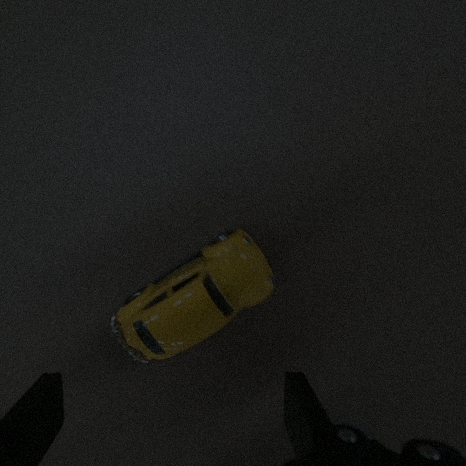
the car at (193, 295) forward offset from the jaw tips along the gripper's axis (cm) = 6.2
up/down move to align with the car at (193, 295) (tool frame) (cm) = up by 2.2
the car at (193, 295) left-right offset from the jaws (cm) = right by 0.8
